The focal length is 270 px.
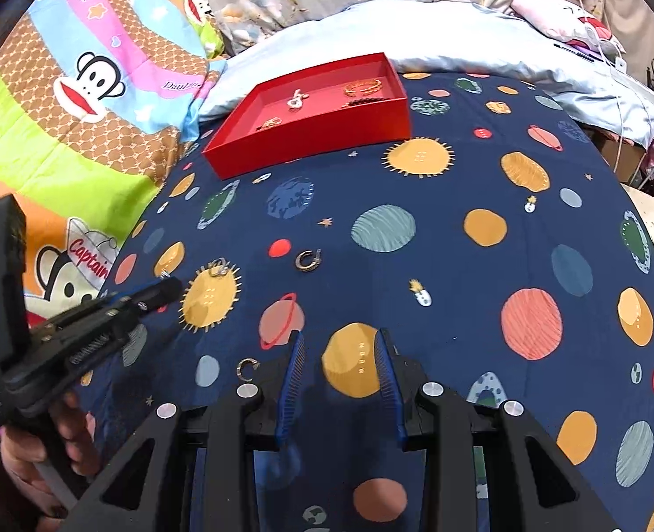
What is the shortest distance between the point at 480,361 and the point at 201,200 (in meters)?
0.341

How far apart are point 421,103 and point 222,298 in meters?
0.333

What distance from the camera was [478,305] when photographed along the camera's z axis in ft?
0.502

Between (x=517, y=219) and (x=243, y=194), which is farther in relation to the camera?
(x=243, y=194)

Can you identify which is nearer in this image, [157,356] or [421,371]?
[421,371]

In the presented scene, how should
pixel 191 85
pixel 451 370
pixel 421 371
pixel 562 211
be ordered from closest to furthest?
pixel 421 371 < pixel 451 370 < pixel 562 211 < pixel 191 85

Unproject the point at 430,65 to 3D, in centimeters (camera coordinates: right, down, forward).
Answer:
(17.3, -34.7, 35.1)

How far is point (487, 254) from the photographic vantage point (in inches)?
6.63

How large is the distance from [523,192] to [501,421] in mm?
206

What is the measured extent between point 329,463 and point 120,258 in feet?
1.282

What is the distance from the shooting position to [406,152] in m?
0.249

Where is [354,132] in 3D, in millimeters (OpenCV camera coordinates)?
(28, -139, 259)

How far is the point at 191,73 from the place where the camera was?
1.793ft

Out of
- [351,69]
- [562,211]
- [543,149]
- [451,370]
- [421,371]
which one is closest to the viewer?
[421,371]

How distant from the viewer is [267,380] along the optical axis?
0.085 metres

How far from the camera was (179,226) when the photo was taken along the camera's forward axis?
11.94 inches

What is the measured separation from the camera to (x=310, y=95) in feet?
1.333

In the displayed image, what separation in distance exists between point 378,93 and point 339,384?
1.272 feet

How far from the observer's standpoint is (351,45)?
0.468 metres

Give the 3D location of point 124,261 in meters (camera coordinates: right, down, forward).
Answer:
(-0.292, -0.008, 0.315)

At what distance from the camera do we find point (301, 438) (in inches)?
5.58

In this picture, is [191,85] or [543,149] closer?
[543,149]

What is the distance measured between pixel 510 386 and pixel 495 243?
0.101 m
